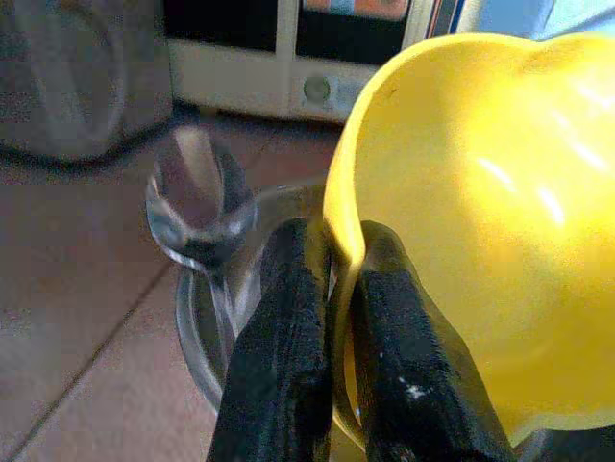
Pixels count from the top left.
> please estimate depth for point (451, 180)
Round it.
15 centimeters.
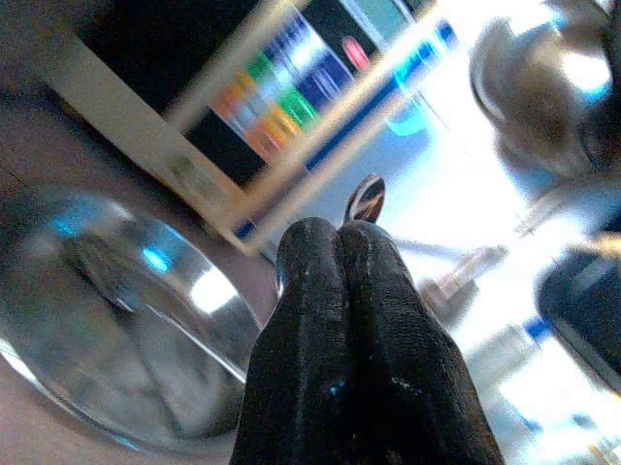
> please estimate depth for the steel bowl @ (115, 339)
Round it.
21 centimeters.
